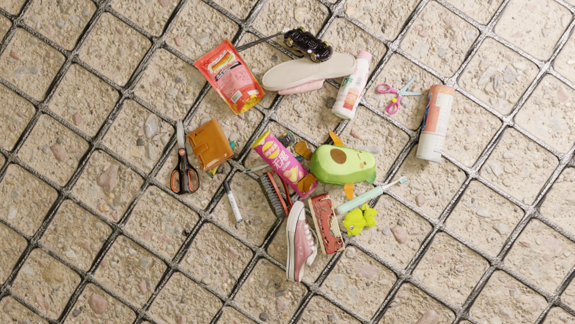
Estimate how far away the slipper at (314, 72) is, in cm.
117.8
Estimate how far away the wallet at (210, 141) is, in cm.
121.7
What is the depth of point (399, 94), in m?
1.199
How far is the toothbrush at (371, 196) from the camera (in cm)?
121.3
